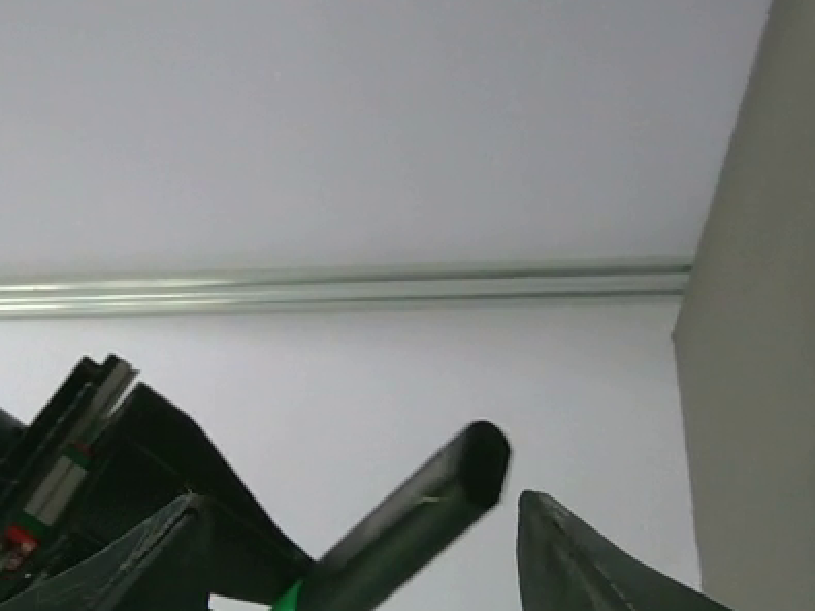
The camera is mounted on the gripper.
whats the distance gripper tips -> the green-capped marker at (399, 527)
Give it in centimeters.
2.2 cm
